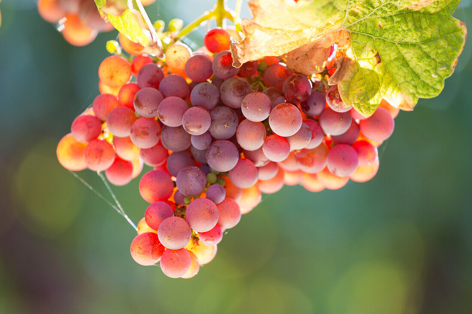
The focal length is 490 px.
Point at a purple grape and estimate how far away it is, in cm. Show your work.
Position in the image: (234, 91)
Edge pixels: (223, 102), (246, 80)
Size in the image = √((246 - 223)² + (102 - 80)²) = 32 px
True size ≈ 1.3 cm
Depth = focal length · true size / size in the image = 490 · 1.3 / 32 = 19.9 cm
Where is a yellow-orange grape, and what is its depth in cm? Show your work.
Position in the image: (71, 153)
Edge pixels: (65, 136), (77, 170)
Size in the image = √((77 - 65)² + (170 - 136)²) = 36 px
True size ≈ 1.8 cm
Depth = focal length · true size / size in the image = 490 · 1.8 / 36 = 24.5 cm
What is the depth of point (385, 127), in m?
0.22
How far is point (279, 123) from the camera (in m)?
0.19
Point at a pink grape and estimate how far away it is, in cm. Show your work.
Position in the image: (378, 125)
Edge pixels: (363, 135), (391, 116)
Size in the image = √((391 - 363)² + (135 - 116)²) = 34 px
True size ≈ 1.5 cm
Depth = focal length · true size / size in the image = 490 · 1.5 / 34 = 21.6 cm
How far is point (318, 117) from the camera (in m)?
0.22
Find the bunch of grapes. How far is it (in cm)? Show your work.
Position in the image: (215, 142)
Edge pixels: (57, 154), (392, 127)
Size in the image = √((392 - 57)² + (154 - 127)²) = 336 px
True size ≈ 14.2 cm
Depth = focal length · true size / size in the image = 490 · 14.2 / 336 = 20.7 cm
